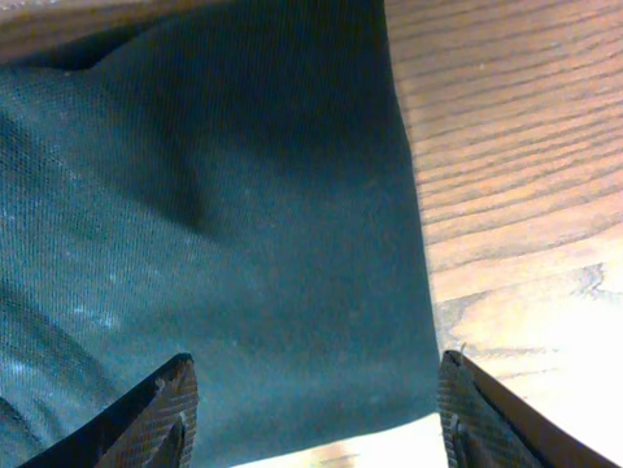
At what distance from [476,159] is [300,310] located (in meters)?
0.088

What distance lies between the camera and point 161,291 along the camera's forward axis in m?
0.152

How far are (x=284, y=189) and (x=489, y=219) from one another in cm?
8.2

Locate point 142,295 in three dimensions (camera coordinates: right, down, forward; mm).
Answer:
(-60, 22, 151)

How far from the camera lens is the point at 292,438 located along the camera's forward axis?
20.1 centimetres

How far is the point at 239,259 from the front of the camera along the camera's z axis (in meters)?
0.153

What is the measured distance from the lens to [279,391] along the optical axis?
187 millimetres

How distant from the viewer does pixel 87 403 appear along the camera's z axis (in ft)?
0.554

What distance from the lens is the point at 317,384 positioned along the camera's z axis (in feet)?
0.615

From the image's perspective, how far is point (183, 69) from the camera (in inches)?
4.79

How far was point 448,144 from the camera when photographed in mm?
147

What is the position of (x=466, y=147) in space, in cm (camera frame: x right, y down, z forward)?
(5.5, -3.1, 14.8)

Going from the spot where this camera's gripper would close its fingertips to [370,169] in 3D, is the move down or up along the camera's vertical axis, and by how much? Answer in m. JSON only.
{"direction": "up", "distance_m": 0.057}

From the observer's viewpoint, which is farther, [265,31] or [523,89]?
[523,89]

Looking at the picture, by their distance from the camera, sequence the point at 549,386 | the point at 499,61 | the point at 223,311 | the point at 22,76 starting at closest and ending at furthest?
the point at 22,76 → the point at 499,61 → the point at 223,311 → the point at 549,386

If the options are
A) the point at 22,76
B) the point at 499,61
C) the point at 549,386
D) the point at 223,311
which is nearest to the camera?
the point at 22,76

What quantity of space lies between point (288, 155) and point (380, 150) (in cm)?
3.1

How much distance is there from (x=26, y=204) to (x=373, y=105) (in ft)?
0.371

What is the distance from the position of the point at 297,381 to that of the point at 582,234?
0.449 ft

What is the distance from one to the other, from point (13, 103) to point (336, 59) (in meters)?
0.093

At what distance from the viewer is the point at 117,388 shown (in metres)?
0.169

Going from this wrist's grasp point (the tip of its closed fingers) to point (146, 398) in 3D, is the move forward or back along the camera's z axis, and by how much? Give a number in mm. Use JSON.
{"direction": "back", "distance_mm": 23}

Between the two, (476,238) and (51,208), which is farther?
(476,238)

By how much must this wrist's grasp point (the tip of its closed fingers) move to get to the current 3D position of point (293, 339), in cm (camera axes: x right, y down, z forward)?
(-0.8, 0.9, 8.0)

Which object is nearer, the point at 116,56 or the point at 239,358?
the point at 116,56

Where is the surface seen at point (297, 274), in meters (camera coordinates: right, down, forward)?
(-0.005, 0.016, 0.161)

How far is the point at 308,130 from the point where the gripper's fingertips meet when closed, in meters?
0.079
